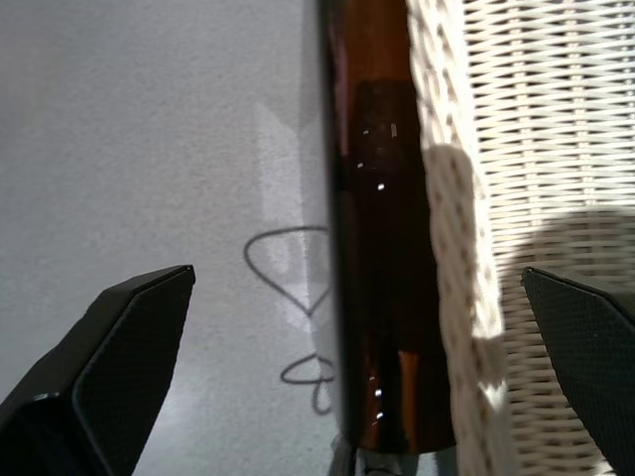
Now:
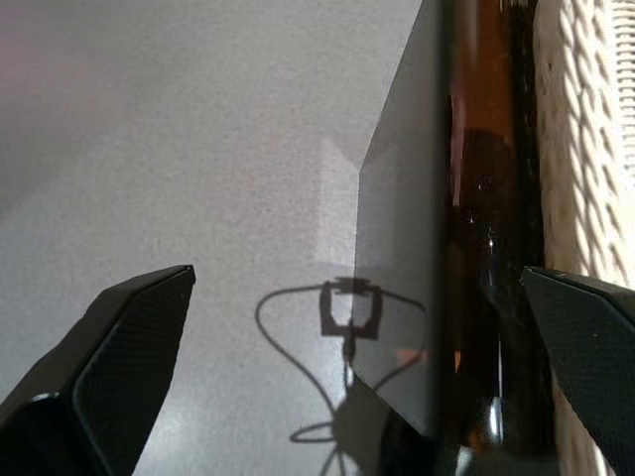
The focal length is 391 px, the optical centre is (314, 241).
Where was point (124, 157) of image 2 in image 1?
[48, 149]
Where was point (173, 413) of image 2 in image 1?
hidden
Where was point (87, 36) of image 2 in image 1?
out of view
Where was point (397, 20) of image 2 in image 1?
out of view
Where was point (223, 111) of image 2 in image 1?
[146, 85]
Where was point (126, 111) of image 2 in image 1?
[40, 97]
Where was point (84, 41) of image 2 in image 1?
out of view
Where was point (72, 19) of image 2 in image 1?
out of view
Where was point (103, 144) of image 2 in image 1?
[22, 137]
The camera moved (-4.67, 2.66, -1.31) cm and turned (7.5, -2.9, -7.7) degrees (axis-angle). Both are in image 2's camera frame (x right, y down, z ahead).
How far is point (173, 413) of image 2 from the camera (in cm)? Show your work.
Match in image 1: hidden, so can't triangulate
Estimated depth ≈ 54.2 cm
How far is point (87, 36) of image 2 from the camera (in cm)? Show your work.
Match in image 1: out of view, so can't triangulate
Estimated depth ≈ 70.9 cm
